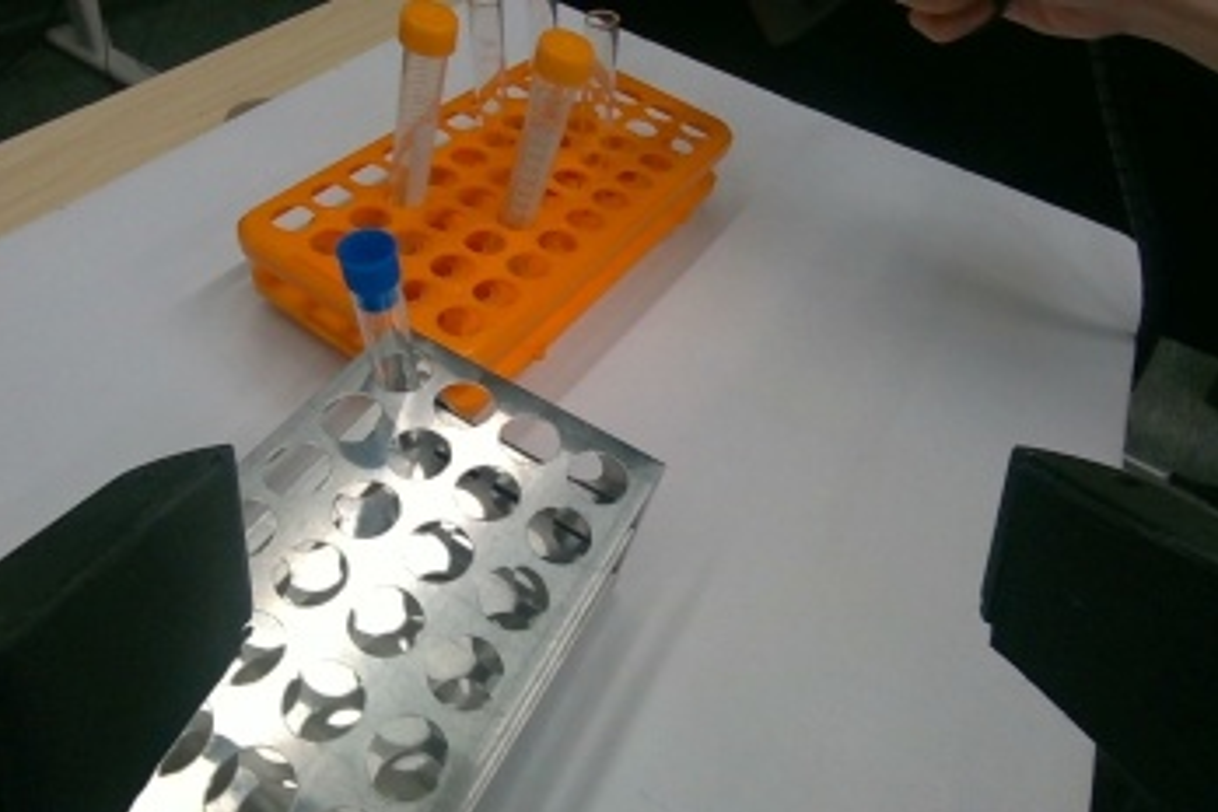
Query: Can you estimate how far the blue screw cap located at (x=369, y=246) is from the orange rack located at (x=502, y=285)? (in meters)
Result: approx 0.116 m
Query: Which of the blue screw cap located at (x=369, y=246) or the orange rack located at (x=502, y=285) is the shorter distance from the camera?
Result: The blue screw cap, I think.
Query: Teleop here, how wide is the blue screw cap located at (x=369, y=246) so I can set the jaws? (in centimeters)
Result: Looks like 1.4 cm.
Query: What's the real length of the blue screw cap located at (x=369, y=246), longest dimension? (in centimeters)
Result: I'd guess 2.1 cm.
